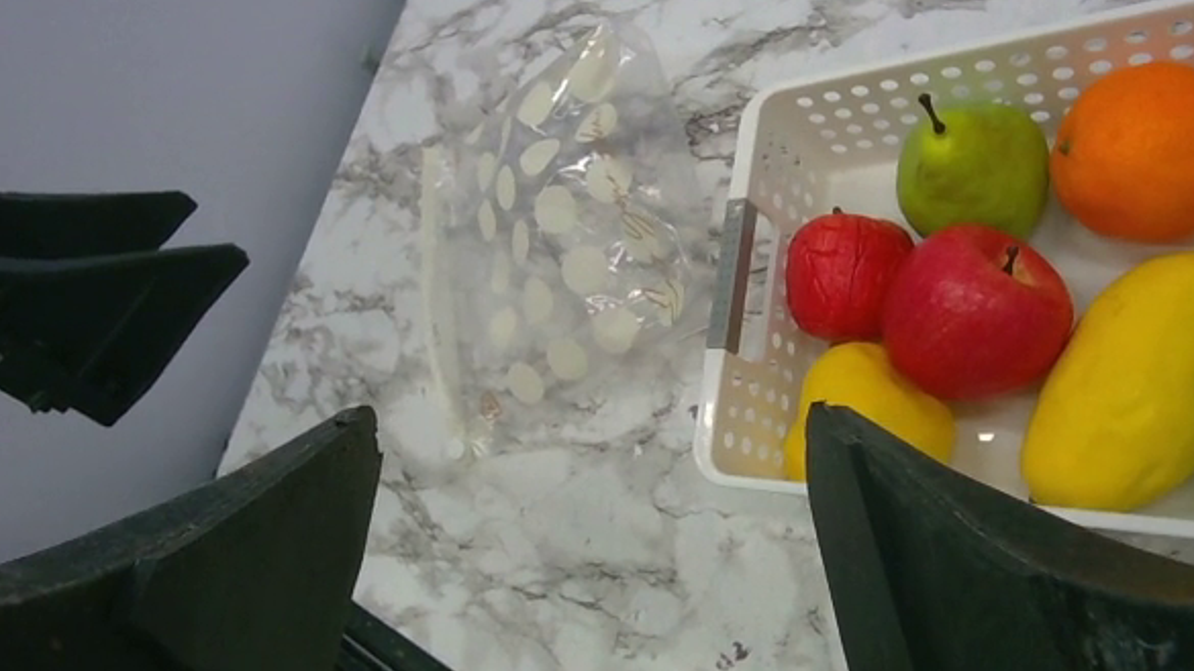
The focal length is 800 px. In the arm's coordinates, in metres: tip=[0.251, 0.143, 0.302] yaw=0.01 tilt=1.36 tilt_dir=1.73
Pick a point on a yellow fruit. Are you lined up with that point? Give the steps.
Yellow fruit: pixel (1125, 415)
Spot straight below the gripper: (982, 578)
Error right in the image ≈ 0.075 m
Error up in the image ≈ 0.047 m
Image right, in the arm's axes = (cos(yaw), sin(yaw)) = (cos(0.01), sin(0.01)) = (1.000, 0.010)
Image up, in the arm's axes = (-sin(yaw), cos(yaw)) = (-0.010, 1.000)
Move = error right × image right + error up × image up = 0.075 × (1.000, 0.010) + 0.047 × (-0.010, 1.000) = (0.075, 0.048) m
Goal = tip + move = (0.251, 0.143) + (0.075, 0.048) = (0.326, 0.191) m
Length of the move = √(0.075² + 0.048²) = 0.089 m
Lined up (within 0.02 m)? 0.089 ≥ 0.02, so no
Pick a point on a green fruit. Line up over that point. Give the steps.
Green fruit: pixel (972, 168)
Spot straight below the gripper: (982, 578)
Error right in the image ≈ 0.047 m
Error up in the image ≈ 0.159 m
Image right, in the arm's axes = (cos(yaw), sin(yaw)) = (cos(0.01), sin(0.01)) = (1.000, 0.010)
Image up, in the arm's axes = (-sin(yaw), cos(yaw)) = (-0.010, 1.000)
Move = error right × image right + error up × image up = 0.047 × (1.000, 0.010) + 0.159 × (-0.010, 1.000) = (0.045, 0.159) m
Goal = tip + move = (0.251, 0.143) + (0.045, 0.159) = (0.296, 0.302) m
Length of the move = √(0.045² + 0.159²) = 0.165 m
Lined up already (within 0.02 m)? 0.165 ≥ 0.02, so no
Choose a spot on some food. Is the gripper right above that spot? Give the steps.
Food: pixel (1158, 147)
Spot straight below the gripper: (982, 578)
Error right in the image ≈ 0.113 m
Error up in the image ≈ 0.145 m
Image right, in the arm's axes = (cos(yaw), sin(yaw)) = (cos(0.01), sin(0.01)) = (1.000, 0.010)
Image up, in the arm's axes = (-sin(yaw), cos(yaw)) = (-0.010, 1.000)
Move = error right × image right + error up × image up = 0.113 × (1.000, 0.010) + 0.145 × (-0.010, 1.000) = (0.112, 0.146) m
Goal = tip + move = (0.251, 0.143) + (0.112, 0.146) = (0.363, 0.289) m
Length of the move = √(0.112² + 0.146²) = 0.184 m
Lined up (within 0.02 m)? 0.184 ≥ 0.02, so no
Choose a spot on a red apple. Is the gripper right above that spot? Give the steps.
Red apple: pixel (976, 311)
Spot straight below the gripper: (982, 578)
Error right in the image ≈ 0.036 m
Error up in the image ≈ 0.094 m
Image right, in the arm's axes = (cos(yaw), sin(yaw)) = (cos(0.01), sin(0.01)) = (1.000, 0.010)
Image up, in the arm's axes = (-sin(yaw), cos(yaw)) = (-0.010, 1.000)
Move = error right × image right + error up × image up = 0.036 × (1.000, 0.010) + 0.094 × (-0.010, 1.000) = (0.035, 0.094) m
Goal = tip + move = (0.251, 0.143) + (0.035, 0.094) = (0.286, 0.237) m
Length of the move = √(0.035² + 0.094²) = 0.100 m
Lined up (within 0.02 m)? 0.100 ≥ 0.02, so no
